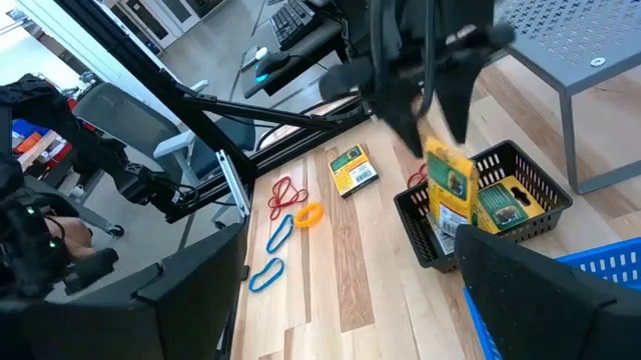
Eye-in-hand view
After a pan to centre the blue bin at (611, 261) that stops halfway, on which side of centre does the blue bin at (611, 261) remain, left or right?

right

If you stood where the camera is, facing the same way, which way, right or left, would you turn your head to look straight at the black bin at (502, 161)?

right

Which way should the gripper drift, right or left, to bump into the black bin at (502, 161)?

right

